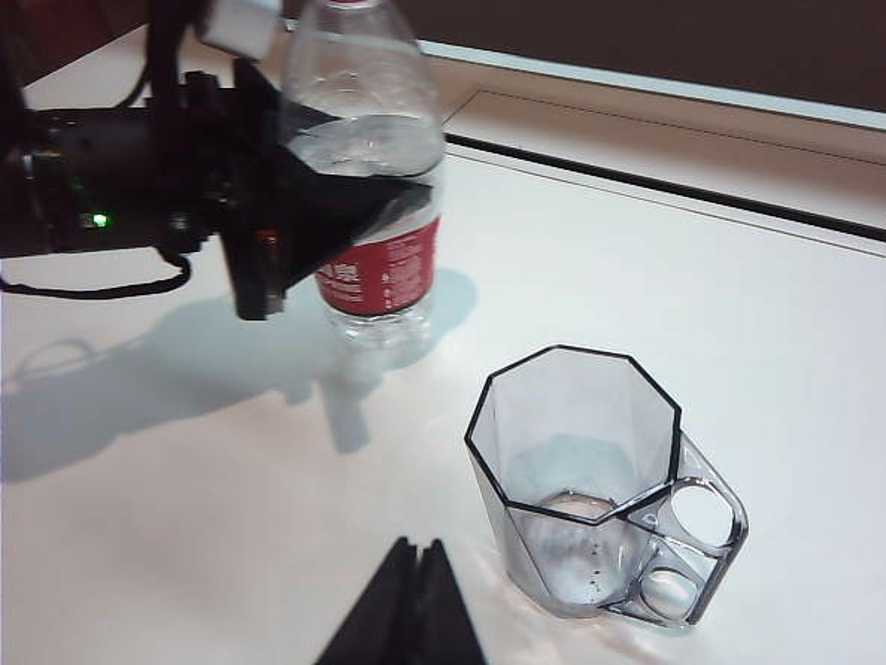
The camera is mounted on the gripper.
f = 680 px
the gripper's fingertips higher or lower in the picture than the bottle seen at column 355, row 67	lower
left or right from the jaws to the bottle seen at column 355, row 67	left
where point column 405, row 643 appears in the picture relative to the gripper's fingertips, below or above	below
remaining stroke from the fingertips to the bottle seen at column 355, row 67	21.6 cm
